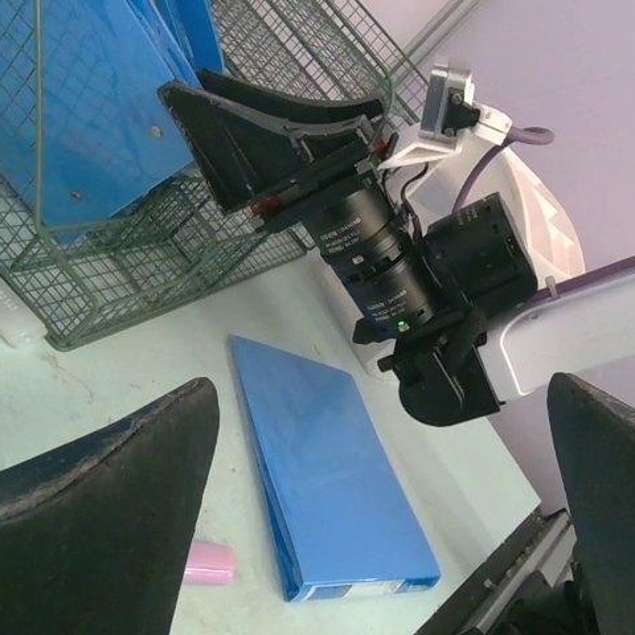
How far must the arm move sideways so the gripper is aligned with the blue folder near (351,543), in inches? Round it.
Left: 1 in
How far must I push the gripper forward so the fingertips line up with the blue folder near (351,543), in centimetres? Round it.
6 cm
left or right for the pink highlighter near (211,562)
Left
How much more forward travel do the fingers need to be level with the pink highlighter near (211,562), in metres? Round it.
0.02 m
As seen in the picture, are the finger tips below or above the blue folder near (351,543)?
Above
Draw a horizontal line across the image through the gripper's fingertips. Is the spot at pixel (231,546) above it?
No
